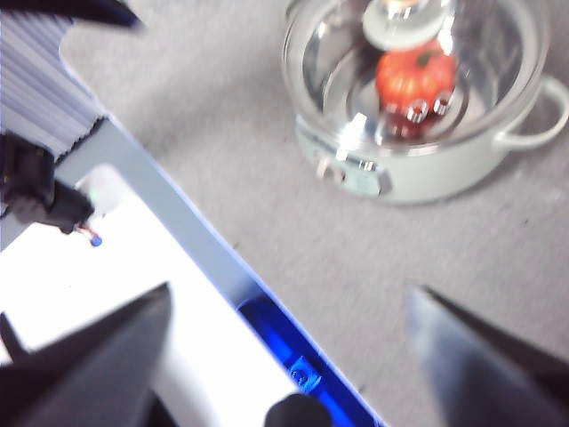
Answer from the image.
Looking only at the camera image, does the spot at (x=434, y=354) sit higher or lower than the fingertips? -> lower
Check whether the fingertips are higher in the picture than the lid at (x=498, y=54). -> no
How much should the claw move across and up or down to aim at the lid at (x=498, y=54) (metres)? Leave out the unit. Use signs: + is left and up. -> -0.214, 0.074
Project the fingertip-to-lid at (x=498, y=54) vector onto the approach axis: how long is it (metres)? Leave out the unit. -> 0.331
